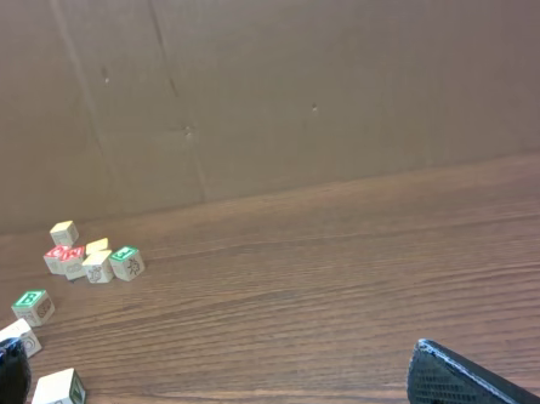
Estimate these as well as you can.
<question>Can you tell how far the white block located at x=58, y=394 is from the camera?</question>
<answer>approximately 308 mm</answer>
<question>what sideways move puts the gripper in line with the white block located at x=58, y=394?</question>
<answer>125 mm left</answer>
